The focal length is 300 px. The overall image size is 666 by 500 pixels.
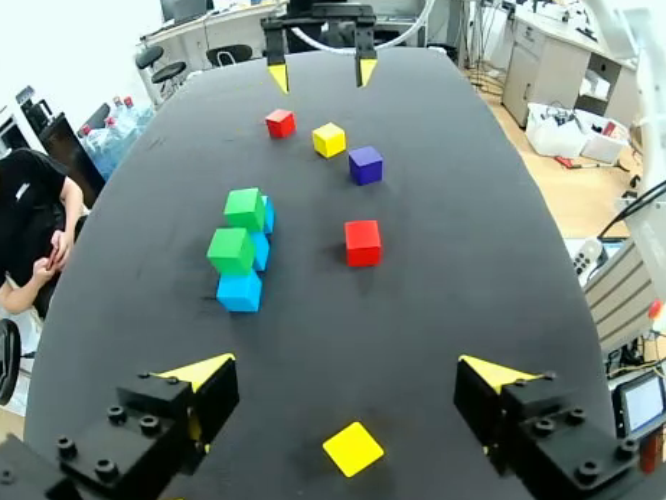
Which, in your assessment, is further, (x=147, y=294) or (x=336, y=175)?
(x=336, y=175)

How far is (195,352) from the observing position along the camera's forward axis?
0.827 feet

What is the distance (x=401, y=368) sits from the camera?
0.751ft

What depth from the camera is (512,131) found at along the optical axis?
5.470 ft

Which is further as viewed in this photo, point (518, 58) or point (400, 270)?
point (518, 58)

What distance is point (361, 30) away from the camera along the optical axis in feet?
0.97

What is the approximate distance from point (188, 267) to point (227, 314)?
0.08m

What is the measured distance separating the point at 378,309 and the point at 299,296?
0.240 ft

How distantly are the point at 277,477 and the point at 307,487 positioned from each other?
0.082 feet

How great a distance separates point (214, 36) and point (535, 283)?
338.9 cm

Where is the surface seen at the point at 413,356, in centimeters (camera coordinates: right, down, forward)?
(6.5, 8.8, 23.3)

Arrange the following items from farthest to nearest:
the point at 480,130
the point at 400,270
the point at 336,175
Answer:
the point at 480,130 > the point at 336,175 > the point at 400,270

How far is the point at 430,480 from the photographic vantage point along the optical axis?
171 mm

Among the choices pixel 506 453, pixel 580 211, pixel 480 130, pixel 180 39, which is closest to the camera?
pixel 506 453

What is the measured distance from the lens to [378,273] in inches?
11.13

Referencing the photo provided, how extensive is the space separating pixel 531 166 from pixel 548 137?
0.827 ft

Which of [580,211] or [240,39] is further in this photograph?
[240,39]

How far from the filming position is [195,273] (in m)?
0.30

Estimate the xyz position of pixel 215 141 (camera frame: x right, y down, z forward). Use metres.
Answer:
(-0.193, -0.176, 0.448)

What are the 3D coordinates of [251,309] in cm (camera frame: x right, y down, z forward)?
(-7.4, 5.3, 26.5)

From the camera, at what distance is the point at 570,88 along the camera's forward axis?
1316 mm

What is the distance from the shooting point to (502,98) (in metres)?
1.82

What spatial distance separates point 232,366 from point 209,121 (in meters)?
0.52
